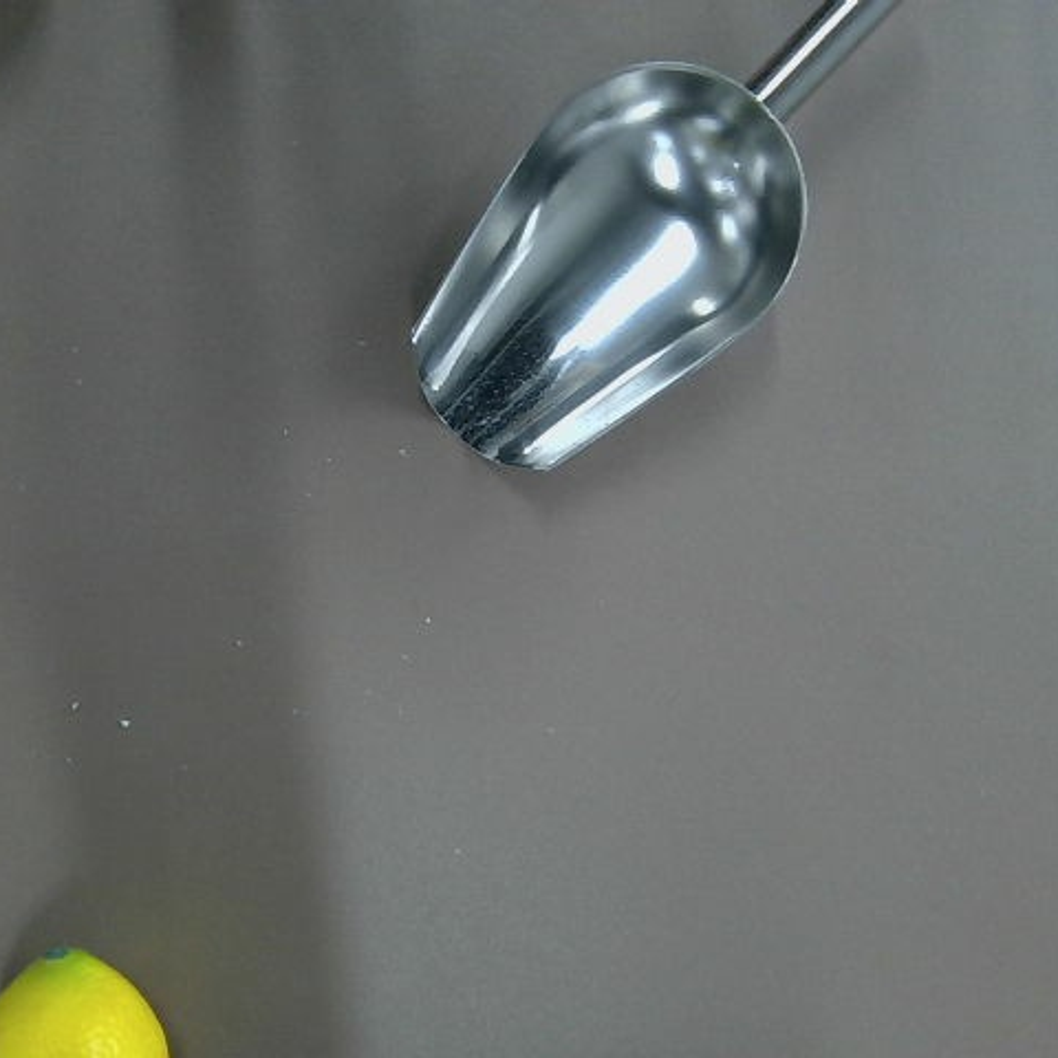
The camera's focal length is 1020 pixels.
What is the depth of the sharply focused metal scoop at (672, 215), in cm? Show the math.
Physical size ~ 9.6 cm
Edges: (549, 124), (777, 294)
Apparent size = sqrt((777 - 549)**2 + (294 - 124)**2) = 284 px
Distance from the camera = focal length * physical size / apparent size = 1020 * 9.6 / 284 = 34.5 cm
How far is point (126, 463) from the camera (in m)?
0.377
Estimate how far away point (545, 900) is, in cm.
38.3
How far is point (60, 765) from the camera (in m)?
0.380
